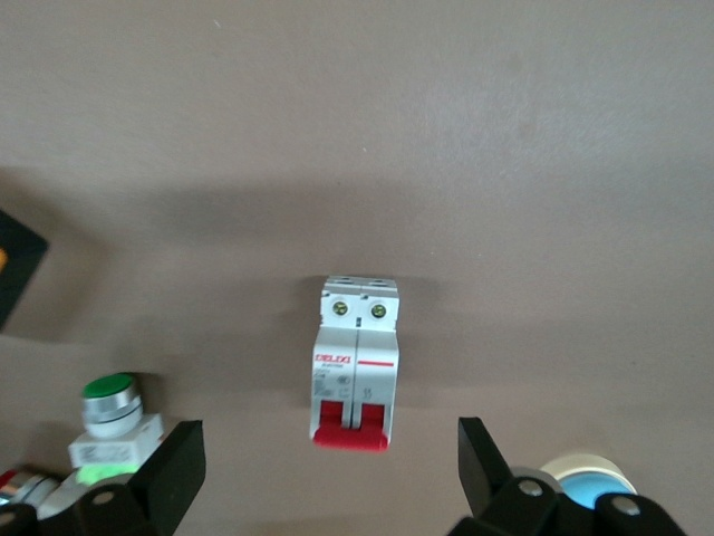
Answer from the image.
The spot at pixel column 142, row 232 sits 238 mm from the camera.
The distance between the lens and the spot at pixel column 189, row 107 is 222 mm.
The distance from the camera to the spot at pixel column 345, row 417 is 186 mm.
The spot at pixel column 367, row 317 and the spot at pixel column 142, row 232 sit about 137 mm from each other.
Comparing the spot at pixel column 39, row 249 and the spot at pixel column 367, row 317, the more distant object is the spot at pixel column 39, row 249.
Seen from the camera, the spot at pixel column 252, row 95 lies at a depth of 220 mm.
